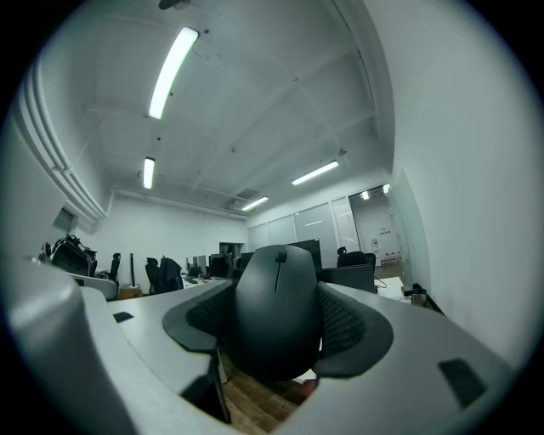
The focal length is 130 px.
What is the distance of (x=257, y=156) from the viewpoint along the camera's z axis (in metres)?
3.842

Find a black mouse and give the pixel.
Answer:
(276,314)

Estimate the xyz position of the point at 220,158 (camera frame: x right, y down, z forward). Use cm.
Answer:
(-168.8, -187.7, 366.4)

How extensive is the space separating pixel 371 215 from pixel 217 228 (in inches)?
257.57

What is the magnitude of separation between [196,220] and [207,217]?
0.536m

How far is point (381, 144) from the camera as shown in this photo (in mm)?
2913

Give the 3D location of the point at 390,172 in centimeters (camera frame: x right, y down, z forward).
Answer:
(321.5, -125.4, 274.1)

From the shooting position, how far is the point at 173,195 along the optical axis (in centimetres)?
448.5

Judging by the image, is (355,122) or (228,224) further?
(228,224)

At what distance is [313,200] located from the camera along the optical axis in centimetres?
431.6

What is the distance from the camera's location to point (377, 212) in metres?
3.907

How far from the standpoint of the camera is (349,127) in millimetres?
2899

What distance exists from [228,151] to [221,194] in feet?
8.617

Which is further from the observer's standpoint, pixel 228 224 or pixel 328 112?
pixel 228 224

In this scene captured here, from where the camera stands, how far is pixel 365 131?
295.6cm

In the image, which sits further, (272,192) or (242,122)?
(272,192)

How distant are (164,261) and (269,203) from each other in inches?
192.86

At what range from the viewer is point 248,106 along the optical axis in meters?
2.238
